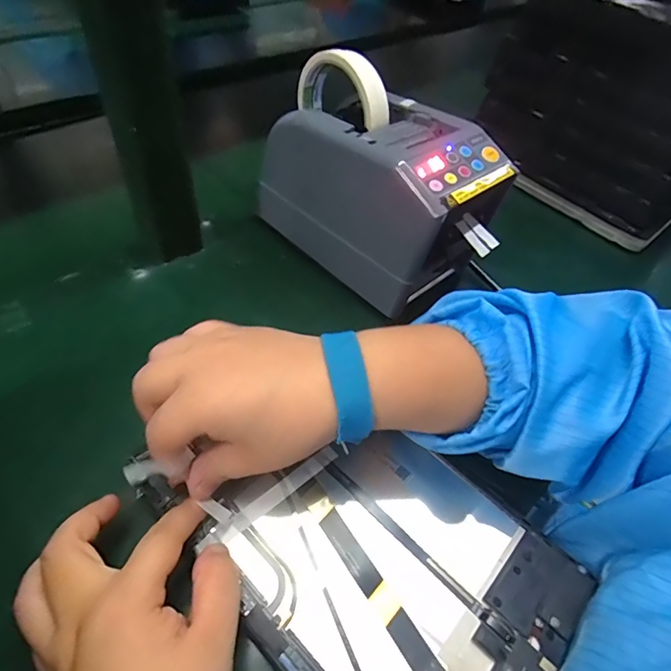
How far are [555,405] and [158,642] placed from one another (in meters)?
0.216

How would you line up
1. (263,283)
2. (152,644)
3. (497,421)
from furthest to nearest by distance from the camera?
(263,283) > (497,421) > (152,644)

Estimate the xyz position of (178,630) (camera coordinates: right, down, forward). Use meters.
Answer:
(-0.067, 0.127, 0.194)

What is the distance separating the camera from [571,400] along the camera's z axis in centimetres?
24.1

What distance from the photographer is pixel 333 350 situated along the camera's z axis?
0.233 metres

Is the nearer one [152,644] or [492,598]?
[152,644]

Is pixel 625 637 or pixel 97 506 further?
pixel 97 506

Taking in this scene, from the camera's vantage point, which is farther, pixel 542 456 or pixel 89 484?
pixel 89 484

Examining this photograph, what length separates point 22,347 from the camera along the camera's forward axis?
35.0 cm

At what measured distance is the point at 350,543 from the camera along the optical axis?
250 mm

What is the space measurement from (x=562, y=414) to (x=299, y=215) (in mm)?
277

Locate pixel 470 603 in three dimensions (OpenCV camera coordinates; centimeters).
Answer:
(7.1, 14.1, 23.7)

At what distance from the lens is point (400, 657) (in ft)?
0.720

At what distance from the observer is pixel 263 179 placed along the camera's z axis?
16.84 inches

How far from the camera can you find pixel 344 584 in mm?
238

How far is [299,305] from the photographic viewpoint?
1.295 feet

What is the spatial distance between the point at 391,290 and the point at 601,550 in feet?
0.732

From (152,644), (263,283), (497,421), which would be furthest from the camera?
(263,283)

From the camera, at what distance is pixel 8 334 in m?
0.352

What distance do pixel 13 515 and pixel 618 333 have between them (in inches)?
15.30

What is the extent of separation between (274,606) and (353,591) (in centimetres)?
4.2

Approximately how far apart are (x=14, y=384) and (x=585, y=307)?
0.404m

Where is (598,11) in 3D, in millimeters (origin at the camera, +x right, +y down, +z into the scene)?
(263, -324, 450)
